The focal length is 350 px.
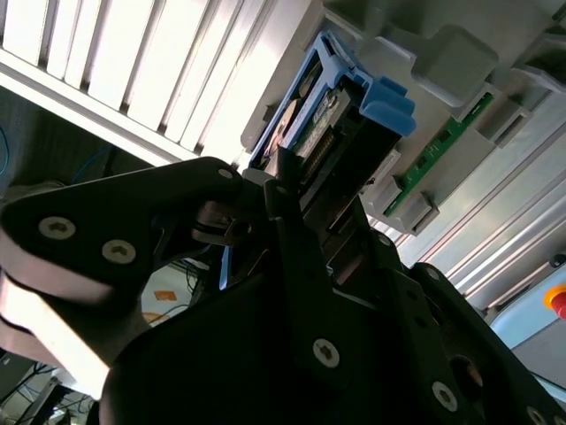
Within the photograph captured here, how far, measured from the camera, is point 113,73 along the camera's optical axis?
1.046ft

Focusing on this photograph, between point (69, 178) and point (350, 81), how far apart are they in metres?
1.45

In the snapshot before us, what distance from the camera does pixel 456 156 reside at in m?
0.33

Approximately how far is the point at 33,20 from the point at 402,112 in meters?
0.34

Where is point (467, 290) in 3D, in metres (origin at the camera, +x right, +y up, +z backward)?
(0.223, -0.097, -0.418)

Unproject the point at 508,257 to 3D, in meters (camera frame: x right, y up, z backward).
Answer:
(0.254, -0.052, -0.388)

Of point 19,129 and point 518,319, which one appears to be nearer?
point 518,319

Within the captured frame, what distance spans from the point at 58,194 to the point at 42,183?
1526 millimetres

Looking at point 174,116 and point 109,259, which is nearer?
point 109,259

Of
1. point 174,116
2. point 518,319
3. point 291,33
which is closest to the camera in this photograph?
point 291,33

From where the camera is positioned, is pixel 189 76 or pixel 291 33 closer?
pixel 291 33

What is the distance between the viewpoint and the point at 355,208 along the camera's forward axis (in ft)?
0.46

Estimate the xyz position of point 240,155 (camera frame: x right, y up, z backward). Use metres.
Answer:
(-0.042, 0.055, -0.352)

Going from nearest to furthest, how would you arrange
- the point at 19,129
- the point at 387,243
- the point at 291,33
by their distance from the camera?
the point at 387,243 → the point at 291,33 → the point at 19,129

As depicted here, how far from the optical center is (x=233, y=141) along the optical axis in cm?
34.4

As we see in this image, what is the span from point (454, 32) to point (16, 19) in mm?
350

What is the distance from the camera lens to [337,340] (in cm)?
7.0

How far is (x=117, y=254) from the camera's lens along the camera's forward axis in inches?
2.73

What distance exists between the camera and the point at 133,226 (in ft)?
0.25

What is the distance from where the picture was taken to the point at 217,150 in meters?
0.35

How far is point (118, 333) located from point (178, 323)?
0.01 metres

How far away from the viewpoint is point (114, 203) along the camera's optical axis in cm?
8.1

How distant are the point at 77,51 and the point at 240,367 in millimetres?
349
